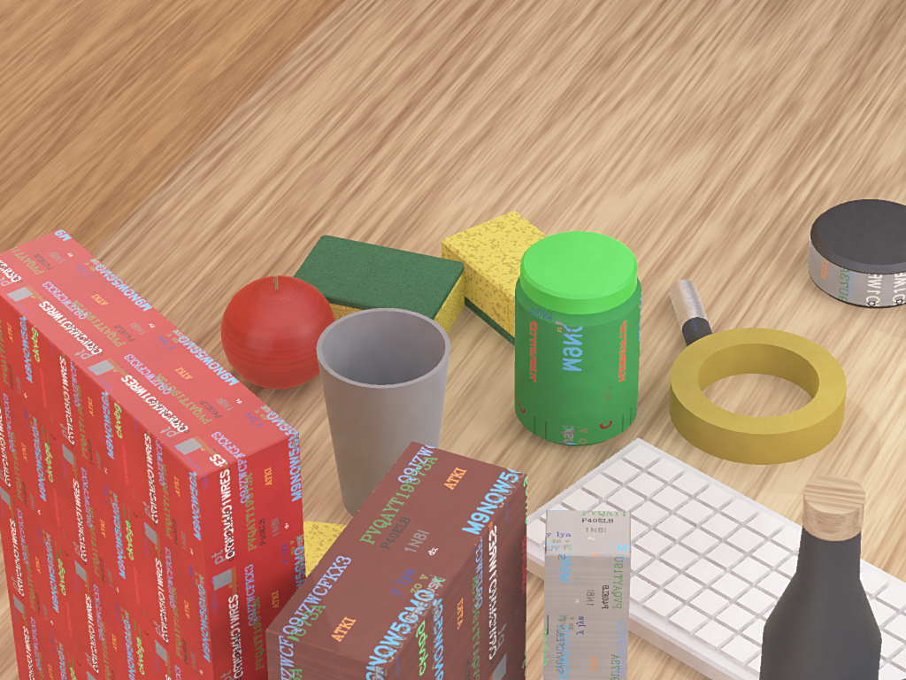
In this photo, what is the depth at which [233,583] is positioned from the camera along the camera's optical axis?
1.44 meters

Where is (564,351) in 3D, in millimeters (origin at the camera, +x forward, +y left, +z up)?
(1822, -68, -7)

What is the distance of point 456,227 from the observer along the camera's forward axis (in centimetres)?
206.4

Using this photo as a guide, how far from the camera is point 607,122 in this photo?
2.17 meters

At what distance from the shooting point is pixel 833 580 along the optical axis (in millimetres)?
1482

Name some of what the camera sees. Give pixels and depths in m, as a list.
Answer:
- cup [380, 392]: 1.736 m
- jar [577, 338]: 1.814 m

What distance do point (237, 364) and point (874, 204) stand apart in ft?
1.47

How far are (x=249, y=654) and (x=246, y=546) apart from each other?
6.8 centimetres

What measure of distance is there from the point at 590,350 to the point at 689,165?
1.119 feet

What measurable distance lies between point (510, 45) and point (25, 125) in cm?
47.0

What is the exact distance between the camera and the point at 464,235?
198.9cm

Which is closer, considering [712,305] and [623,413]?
[623,413]

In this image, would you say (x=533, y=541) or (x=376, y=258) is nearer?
(x=533, y=541)

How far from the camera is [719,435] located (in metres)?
1.85

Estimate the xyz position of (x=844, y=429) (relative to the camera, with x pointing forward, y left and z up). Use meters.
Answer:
(1.882, -0.244, -0.056)

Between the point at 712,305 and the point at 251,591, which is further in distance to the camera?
the point at 712,305

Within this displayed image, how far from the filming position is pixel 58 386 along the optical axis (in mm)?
1488

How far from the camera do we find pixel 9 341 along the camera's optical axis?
152.0cm
